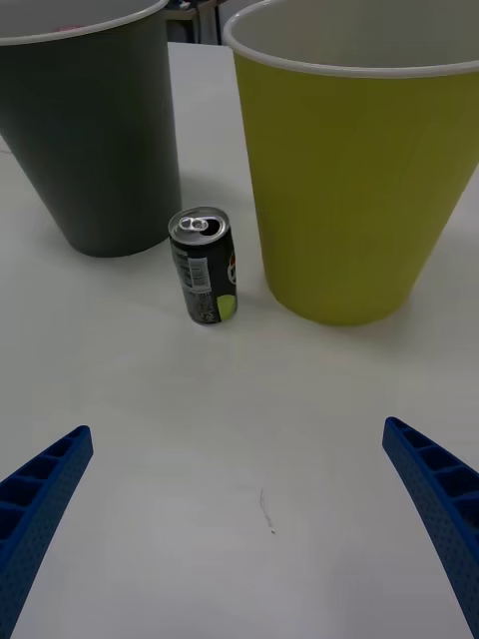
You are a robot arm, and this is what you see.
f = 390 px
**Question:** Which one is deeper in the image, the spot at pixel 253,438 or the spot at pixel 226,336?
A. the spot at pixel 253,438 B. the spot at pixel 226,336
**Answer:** B

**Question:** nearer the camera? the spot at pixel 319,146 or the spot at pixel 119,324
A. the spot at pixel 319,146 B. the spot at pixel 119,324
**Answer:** A

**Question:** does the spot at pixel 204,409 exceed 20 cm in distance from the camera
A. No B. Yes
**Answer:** B

